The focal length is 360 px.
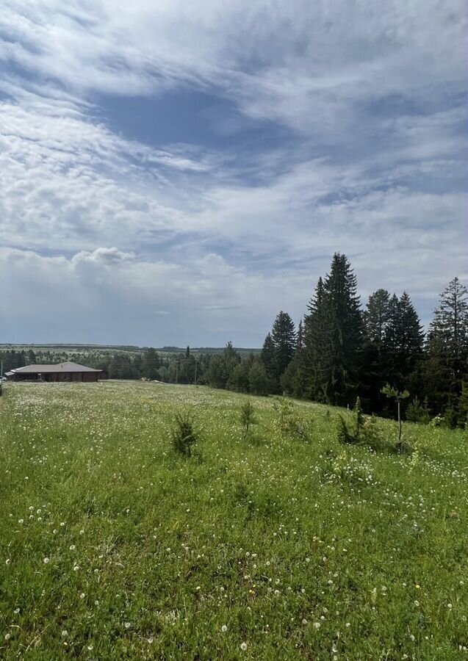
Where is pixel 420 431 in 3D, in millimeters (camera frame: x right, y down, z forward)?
(8060, 4363, 15555)

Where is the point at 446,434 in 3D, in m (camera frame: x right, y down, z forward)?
(8.85, 4.33, 15.02)

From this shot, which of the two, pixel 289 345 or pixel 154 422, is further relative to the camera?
pixel 289 345

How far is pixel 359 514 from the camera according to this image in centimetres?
690

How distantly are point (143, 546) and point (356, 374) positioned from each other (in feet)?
145

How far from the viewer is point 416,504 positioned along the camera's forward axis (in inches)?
294

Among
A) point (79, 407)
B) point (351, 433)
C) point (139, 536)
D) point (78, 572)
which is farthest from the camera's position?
point (79, 407)

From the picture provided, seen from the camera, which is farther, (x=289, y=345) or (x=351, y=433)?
(x=289, y=345)

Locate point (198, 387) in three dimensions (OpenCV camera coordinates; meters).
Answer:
(-5.76, 9.30, 58.81)

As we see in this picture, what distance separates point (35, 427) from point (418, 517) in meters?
12.1

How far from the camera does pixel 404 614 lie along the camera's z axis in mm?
4539

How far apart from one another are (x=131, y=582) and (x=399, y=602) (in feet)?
11.6

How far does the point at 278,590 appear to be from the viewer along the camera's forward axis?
15.9ft

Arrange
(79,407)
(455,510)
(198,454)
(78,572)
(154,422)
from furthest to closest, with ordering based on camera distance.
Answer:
(79,407)
(154,422)
(198,454)
(455,510)
(78,572)

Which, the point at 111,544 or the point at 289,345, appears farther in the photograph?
the point at 289,345

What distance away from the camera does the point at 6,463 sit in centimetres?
838

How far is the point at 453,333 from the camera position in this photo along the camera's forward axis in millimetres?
41625

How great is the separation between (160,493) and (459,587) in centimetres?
511

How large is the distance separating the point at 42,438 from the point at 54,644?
8123 millimetres

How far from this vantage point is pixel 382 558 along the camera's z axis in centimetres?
561

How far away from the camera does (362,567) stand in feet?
17.8

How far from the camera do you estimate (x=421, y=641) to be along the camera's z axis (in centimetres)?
415

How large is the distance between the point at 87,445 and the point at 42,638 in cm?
677
